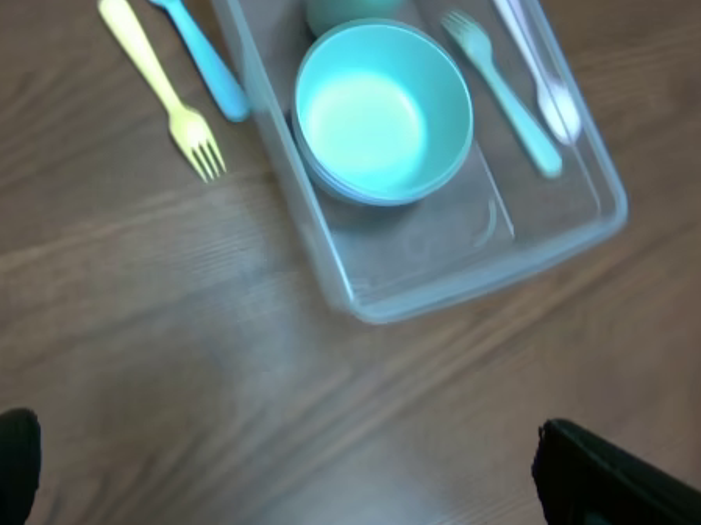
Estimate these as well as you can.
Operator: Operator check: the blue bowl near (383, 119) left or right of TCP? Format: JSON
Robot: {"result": "right"}
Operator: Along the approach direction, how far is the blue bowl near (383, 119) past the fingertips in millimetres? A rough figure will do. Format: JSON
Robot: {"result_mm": 310}
